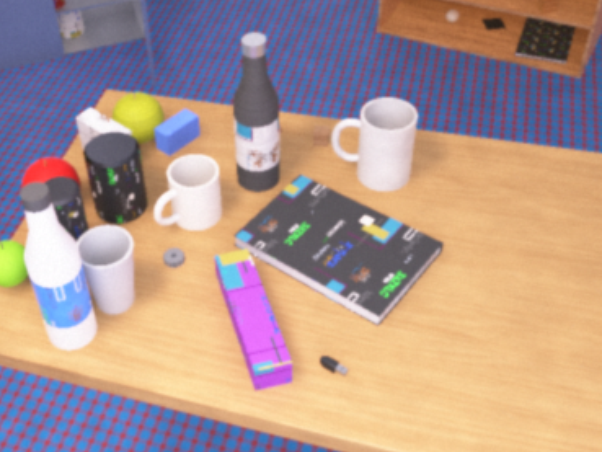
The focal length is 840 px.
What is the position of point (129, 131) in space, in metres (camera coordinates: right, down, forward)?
(-0.237, -0.131, 1.148)

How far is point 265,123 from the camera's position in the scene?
1088 millimetres

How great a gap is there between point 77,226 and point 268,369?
29.0cm

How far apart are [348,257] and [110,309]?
0.301m

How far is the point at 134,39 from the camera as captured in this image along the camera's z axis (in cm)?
281.0

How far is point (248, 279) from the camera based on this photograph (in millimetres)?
1011

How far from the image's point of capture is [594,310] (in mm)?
1042

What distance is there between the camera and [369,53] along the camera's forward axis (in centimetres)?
275.2

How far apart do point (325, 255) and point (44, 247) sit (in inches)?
14.24

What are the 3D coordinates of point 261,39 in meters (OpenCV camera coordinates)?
(-0.047, -0.228, 1.027)

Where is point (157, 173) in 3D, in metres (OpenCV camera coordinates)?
(-0.206, -0.075, 1.198)

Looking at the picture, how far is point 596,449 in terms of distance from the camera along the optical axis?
91.8cm

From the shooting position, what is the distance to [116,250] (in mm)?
1010

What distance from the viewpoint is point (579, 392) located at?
96.4cm

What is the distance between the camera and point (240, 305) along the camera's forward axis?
98.3 cm
